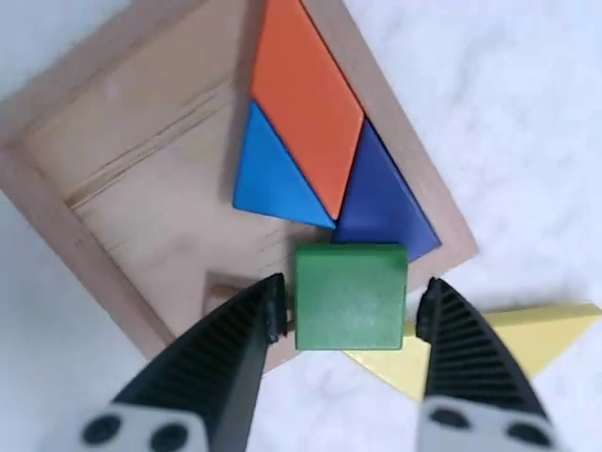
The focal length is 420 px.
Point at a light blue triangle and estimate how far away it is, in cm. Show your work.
Position in the image: (268, 180)
Edge pixels: (233, 203), (295, 163)
Apparent size = sqrt((295 - 233)^2 + (203 - 163)^2) = 74 px
Real size: about 2.3 cm
Depth = focal length * real size / apparent size = 420 * 2.3 / 74 = 13.1 cm
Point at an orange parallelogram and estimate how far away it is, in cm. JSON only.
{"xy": [306, 89], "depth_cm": 12.3}
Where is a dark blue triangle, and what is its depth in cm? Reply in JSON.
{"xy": [386, 201], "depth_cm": 13.5}
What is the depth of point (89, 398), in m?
0.168
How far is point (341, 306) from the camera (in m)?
0.137
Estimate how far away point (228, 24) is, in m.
0.122
